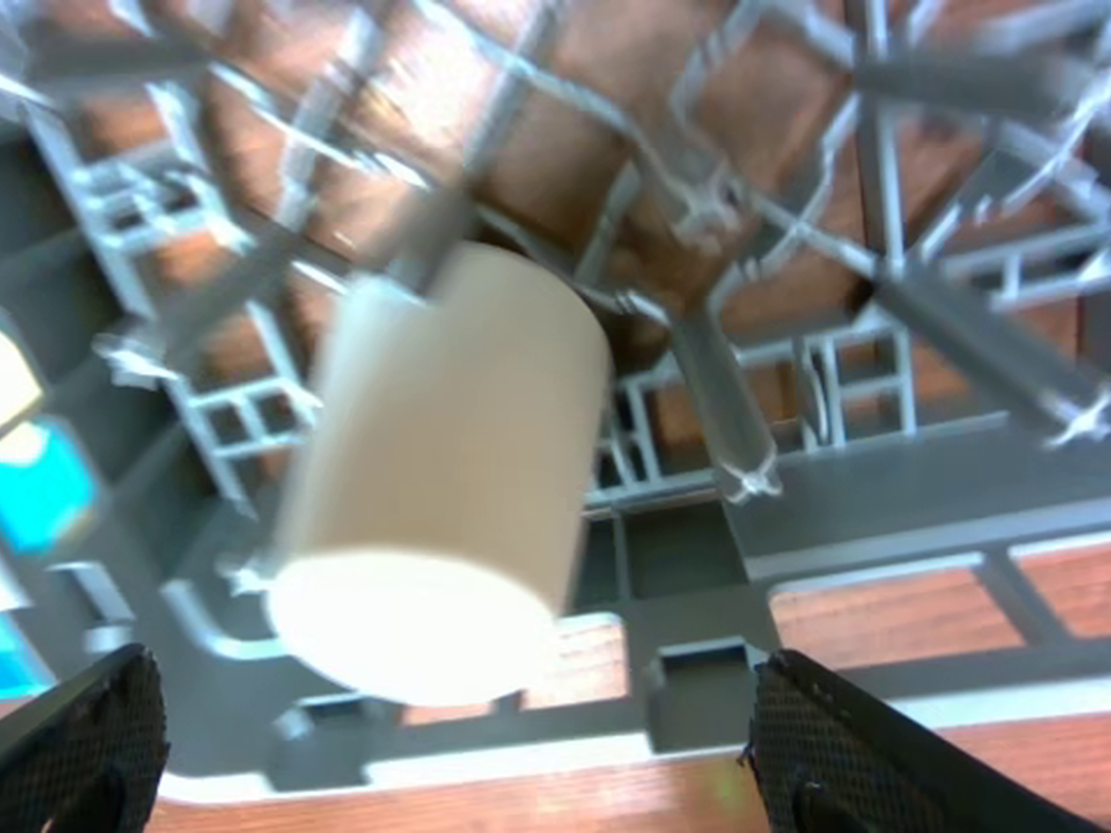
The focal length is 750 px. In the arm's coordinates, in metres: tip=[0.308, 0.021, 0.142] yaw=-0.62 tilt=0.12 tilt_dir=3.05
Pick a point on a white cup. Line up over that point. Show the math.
White cup: pixel (445, 463)
Going straight down, the gripper lands at: (487, 460)
Gap right in the picture ~ -0.007 m
Gap up in the picture ~ 0.000 m
Picture right, in the arm's axes = (cos(yaw), sin(yaw)) = (cos(-0.62), sin(-0.62)) = (0.814, -0.581)
Picture up, in the arm's axes = (-sin(yaw), cos(yaw)) = (0.581, 0.814)
Move = gap right * picture right + gap up * picture up = -0.007 * (0.814, -0.581) + 0.000 * (0.581, 0.814) = (-0.006, 0.004) m
New position = tip + move = (0.308, 0.021) + (-0.006, 0.004) = (0.302, 0.025) m
Distance to move = sqrt((-0.006)**2 + 0.004**2) = 0.007 m
Lined up already (within 0.02 m)? 0.007 < 0.02, so yes
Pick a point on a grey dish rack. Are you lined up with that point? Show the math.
Grey dish rack: pixel (834, 500)
Going straight down, the gripper lands at: (487, 460)
Gap right in the picture ~ 0.091 m
Gap up in the picture ~ -0.040 m
Picture right, in the arm's axes = (cos(yaw), sin(yaw)) = (cos(-0.62), sin(-0.62)) = (0.814, -0.581)
Picture up, in the arm's axes = (-sin(yaw), cos(yaw)) = (0.581, 0.814)
Move = gap right * picture right + gap up * picture up = 0.091 * (0.814, -0.581) + (-0.040) * (0.581, 0.814) = (0.051, -0.085) m
New position = tip + move = (0.308, 0.021) + (0.051, -0.085) = (0.359, -0.064) m
Distance to move = sqrt(0.051**2 + (-0.085)**2) = 0.099 m
Lined up (within 0.02 m)? 0.099 >= 0.02, so no
